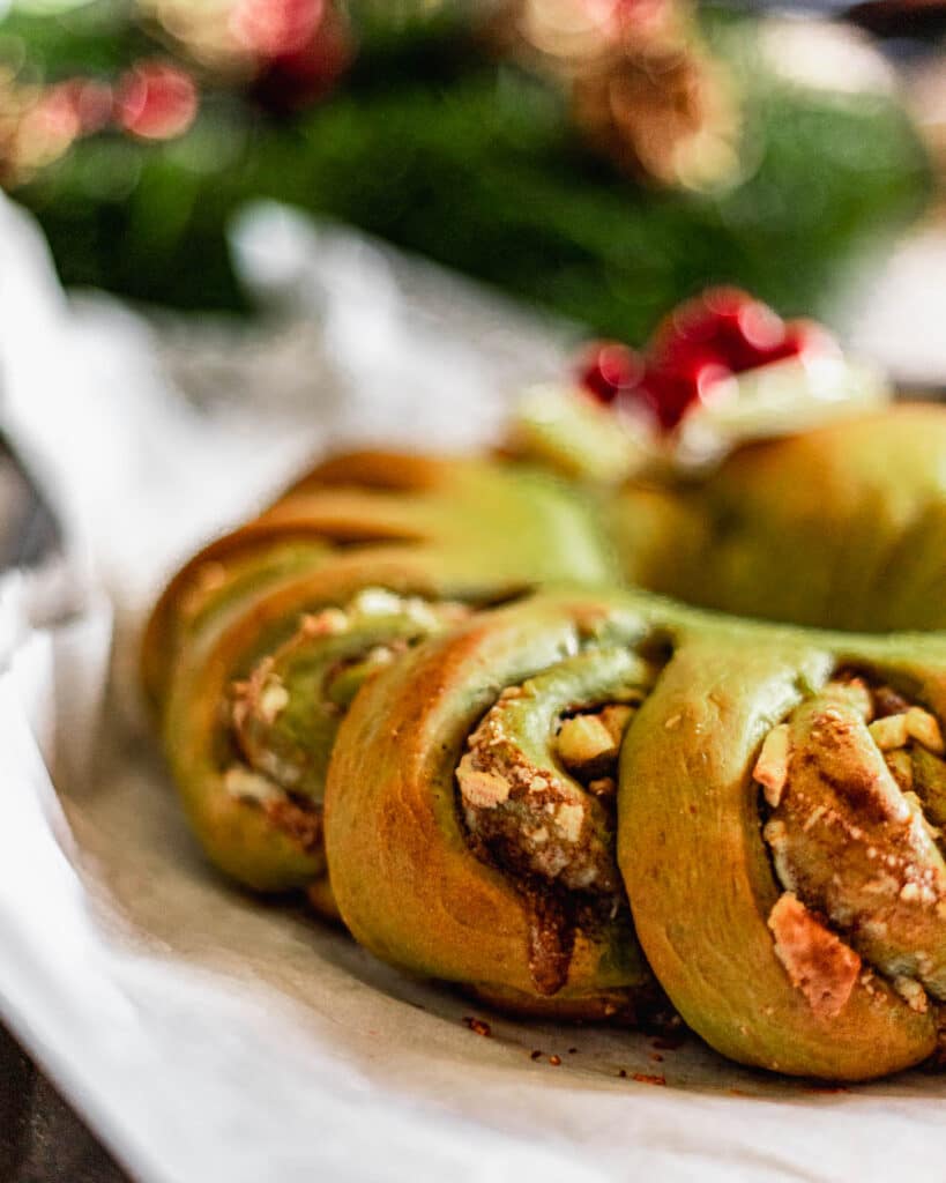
Question: The nut piece at x=812, y=955 vs the blurred red berry cluster at x=698, y=354: which is larger in real life?
Answer: blurred red berry cluster

Question: I need to know which of the blurred red berry cluster at x=698, y=354 and the nut piece at x=812, y=955 is farther from the camera.
Answer: blurred red berry cluster

Question: I need the actual distance from the blurred red berry cluster at x=698, y=354 to the nut piece at x=812, y=955, not the on-screen one. Report lengths in meters. Number only.
Answer: 0.168

